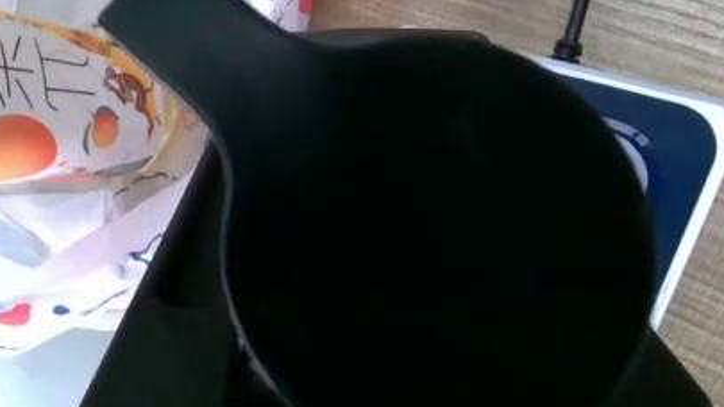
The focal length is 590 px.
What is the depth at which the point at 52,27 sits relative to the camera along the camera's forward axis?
8.36 inches

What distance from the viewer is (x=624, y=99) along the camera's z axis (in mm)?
161

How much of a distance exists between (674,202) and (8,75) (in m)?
0.21

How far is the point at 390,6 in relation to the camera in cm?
24.4

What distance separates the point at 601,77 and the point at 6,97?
7.33 inches

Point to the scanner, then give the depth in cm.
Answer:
(681, 161), 15.7 cm

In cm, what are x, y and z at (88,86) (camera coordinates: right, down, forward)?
(-10.9, -4.7, 21.9)

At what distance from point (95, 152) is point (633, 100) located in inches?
7.63

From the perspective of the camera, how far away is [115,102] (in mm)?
232

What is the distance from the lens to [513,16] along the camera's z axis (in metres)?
0.23

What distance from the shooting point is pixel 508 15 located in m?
0.23

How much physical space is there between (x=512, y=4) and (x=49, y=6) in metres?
0.24

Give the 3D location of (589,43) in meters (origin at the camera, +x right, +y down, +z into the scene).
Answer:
(0.083, -0.060, 0.222)

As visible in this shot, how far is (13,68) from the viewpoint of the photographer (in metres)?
0.19

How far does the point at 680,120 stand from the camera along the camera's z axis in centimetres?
15.6
